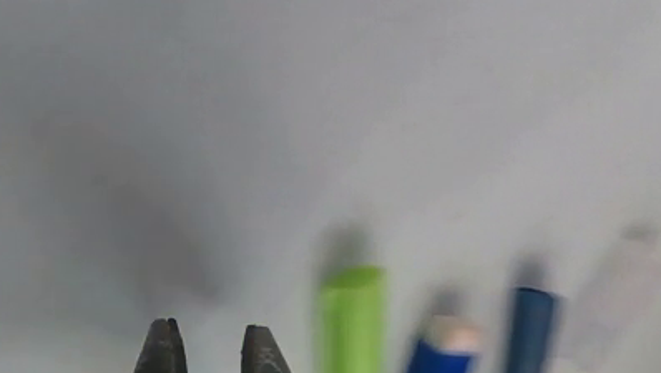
Comparing the dark blue cap at column 528, row 352 and the green cap at column 352, row 345, the more distant object is the dark blue cap.
In the comparison between pixel column 311, row 358 and pixel column 620, row 239, the closer to the camera is pixel column 311, row 358.
Of pixel column 341, row 272 and pixel column 646, row 335, the more remote from the camera is pixel column 646, row 335.
From the viewpoint of this photo, pixel column 165, row 274 is 146 millimeters away.
